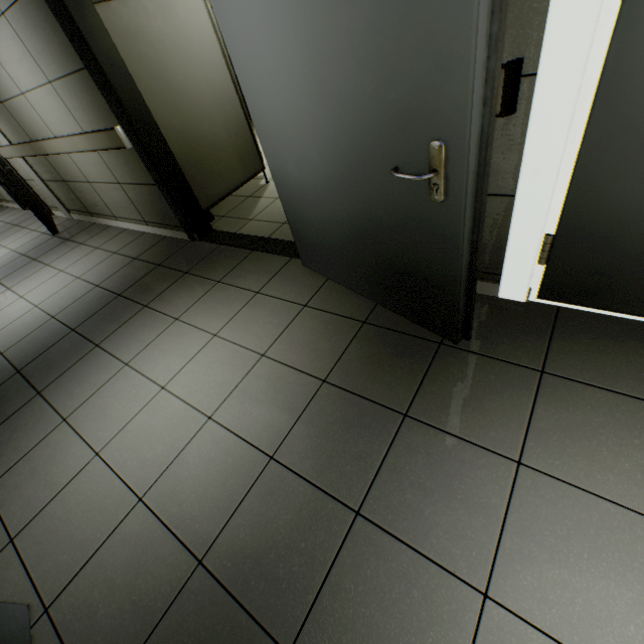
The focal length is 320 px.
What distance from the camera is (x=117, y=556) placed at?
1477 millimetres

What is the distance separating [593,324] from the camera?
171 centimetres

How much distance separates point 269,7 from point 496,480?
7.18 feet

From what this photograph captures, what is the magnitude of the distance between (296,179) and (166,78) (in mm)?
2194

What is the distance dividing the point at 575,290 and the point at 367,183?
1.25 m

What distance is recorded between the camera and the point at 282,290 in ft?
8.52

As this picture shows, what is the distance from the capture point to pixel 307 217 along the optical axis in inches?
85.8

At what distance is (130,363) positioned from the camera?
95.3 inches

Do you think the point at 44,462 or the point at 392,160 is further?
the point at 44,462

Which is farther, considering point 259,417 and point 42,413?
point 42,413

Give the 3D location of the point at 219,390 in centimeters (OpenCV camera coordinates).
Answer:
(-64, 43, 202)

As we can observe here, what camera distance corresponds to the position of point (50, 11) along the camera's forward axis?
7.91ft

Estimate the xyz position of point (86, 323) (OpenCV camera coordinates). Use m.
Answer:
(-2.19, 0.01, 2.98)

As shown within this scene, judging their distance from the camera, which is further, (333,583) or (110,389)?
(110,389)

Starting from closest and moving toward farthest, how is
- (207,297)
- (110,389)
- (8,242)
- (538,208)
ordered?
(538,208), (110,389), (207,297), (8,242)

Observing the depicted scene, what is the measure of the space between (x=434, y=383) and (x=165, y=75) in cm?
361

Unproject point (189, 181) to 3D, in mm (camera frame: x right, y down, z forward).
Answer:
(-1426, -1513, 3471)

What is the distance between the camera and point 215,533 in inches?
56.8

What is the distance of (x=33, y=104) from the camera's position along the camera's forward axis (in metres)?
3.53

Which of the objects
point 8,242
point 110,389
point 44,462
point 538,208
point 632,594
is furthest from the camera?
point 8,242

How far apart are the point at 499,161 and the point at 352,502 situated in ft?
5.54

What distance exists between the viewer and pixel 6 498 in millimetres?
1848

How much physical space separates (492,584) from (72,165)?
5581 millimetres
